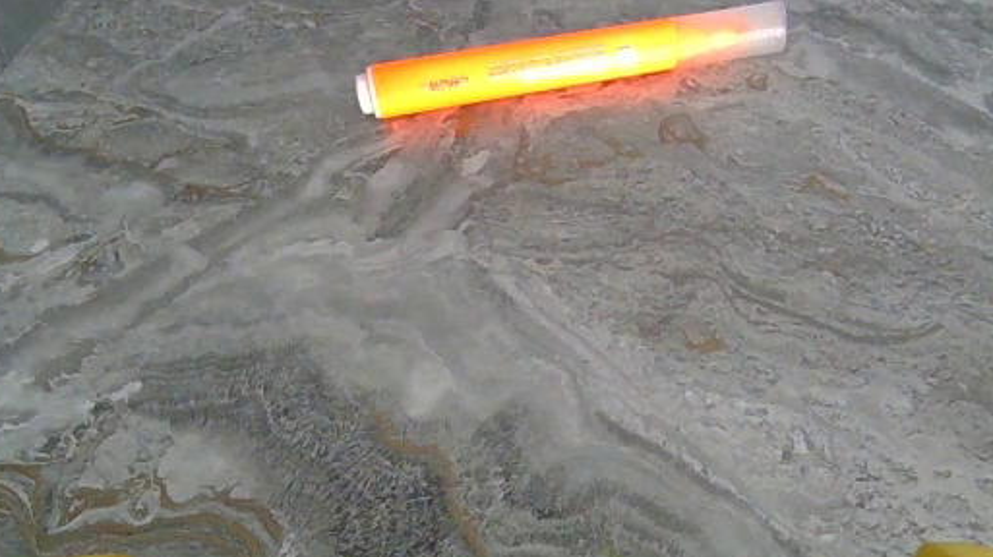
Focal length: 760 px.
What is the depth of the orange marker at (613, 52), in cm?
23.6
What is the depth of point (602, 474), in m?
0.162
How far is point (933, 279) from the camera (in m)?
0.186
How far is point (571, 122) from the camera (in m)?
0.228
